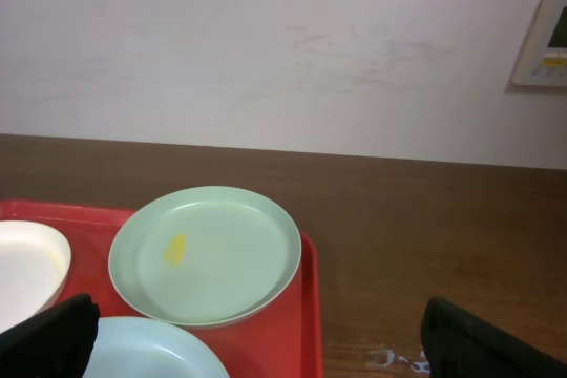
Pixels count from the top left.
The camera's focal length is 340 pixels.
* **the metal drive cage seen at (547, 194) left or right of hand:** Metal drive cage not visible.
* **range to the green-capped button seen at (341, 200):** Can't see any green-capped button.
